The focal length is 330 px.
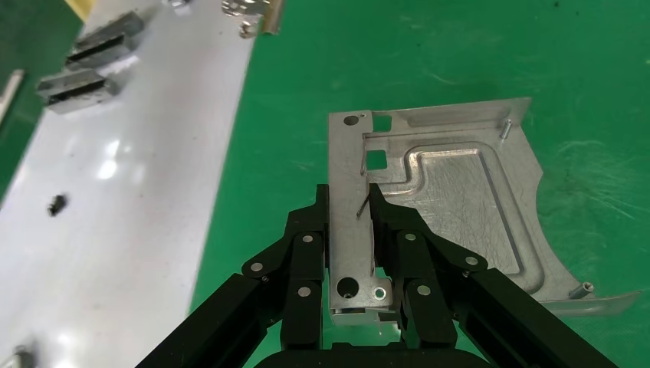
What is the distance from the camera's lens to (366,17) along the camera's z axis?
289 mm

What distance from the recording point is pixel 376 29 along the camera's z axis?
0.28 metres

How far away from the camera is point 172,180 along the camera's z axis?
43.3 cm

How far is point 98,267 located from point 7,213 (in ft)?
0.75

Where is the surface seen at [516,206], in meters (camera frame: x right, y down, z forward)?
(0.104, 0.010, 0.182)

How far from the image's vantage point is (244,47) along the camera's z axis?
1.588ft

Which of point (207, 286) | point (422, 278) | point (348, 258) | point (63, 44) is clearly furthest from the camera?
point (63, 44)

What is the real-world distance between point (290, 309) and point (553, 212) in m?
0.18

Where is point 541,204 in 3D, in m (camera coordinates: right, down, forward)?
(0.129, 0.010, 0.198)

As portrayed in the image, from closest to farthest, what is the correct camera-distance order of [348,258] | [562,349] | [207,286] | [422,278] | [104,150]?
[562,349], [422,278], [348,258], [207,286], [104,150]

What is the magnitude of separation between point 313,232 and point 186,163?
1.187 ft

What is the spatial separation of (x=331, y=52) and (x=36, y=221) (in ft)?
1.63

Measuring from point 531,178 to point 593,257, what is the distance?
0.175ft

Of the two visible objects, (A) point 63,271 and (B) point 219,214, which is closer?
(B) point 219,214

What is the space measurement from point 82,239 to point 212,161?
20.9 cm

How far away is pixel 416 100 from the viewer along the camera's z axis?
0.809 feet

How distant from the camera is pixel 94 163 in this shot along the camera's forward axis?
1.599ft

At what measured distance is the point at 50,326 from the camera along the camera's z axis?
406 mm

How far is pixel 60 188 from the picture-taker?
1.604 feet

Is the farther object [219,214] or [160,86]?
[160,86]

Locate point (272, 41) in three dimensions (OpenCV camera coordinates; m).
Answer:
(-0.050, -0.136, 0.309)

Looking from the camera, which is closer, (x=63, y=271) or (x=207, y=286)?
(x=207, y=286)

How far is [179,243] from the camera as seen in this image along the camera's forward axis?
0.40m
